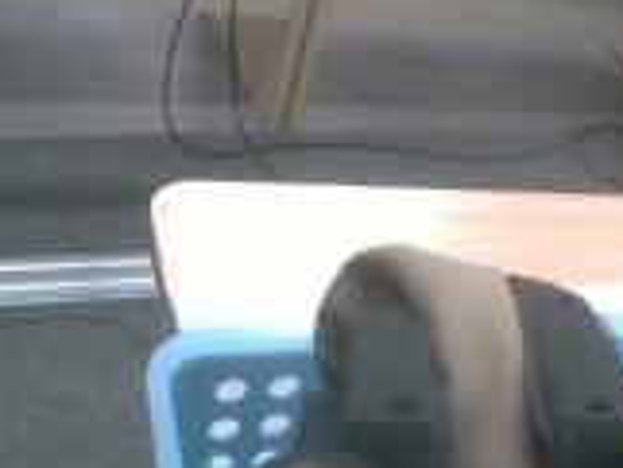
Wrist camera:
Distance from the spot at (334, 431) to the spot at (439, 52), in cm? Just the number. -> 203.5
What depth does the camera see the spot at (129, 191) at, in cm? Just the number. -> 139.4
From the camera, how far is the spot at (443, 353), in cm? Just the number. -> 9.2
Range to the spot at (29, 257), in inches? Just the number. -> 48.1
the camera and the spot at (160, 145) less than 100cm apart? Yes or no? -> No
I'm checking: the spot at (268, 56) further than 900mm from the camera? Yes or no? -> Yes
